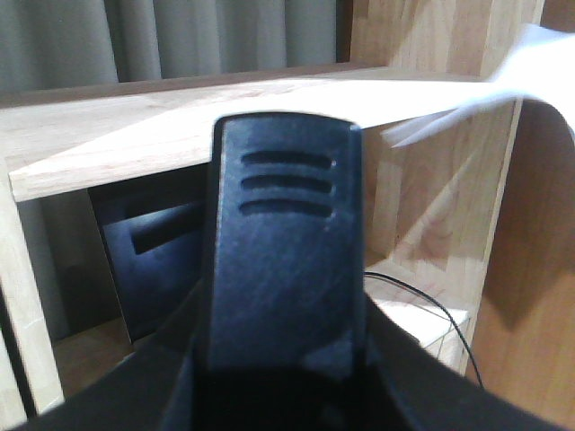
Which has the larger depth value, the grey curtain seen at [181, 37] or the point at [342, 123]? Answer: I'd go with the grey curtain seen at [181, 37].
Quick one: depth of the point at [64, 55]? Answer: Roughly 56.5 centimetres.
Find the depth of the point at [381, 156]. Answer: It's 76.5 centimetres away.
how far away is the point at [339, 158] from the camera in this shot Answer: Maybe 9.0 centimetres.
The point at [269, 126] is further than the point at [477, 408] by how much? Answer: The point at [269, 126] is farther by 2.7 centimetres.
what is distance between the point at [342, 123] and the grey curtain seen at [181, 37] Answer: I get 60.2 centimetres.
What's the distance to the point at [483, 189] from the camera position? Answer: Its depth is about 62.5 centimetres.
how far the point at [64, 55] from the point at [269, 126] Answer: That's roughly 57.1 centimetres.
